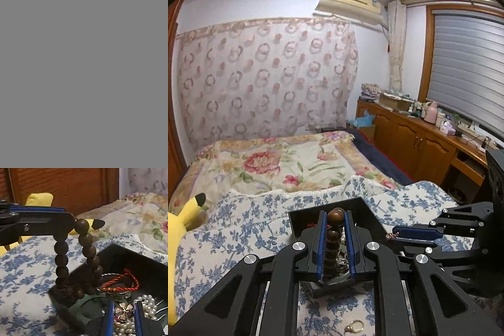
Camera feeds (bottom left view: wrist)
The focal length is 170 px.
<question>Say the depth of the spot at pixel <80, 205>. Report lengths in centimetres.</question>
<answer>117.8</answer>
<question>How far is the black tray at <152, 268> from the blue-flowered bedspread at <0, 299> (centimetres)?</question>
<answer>26.5</answer>
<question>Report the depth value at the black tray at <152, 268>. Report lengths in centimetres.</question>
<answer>21.7</answer>
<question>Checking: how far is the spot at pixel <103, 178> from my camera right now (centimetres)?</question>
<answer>123.4</answer>
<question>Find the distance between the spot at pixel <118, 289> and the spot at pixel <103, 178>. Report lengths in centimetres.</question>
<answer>119.7</answer>
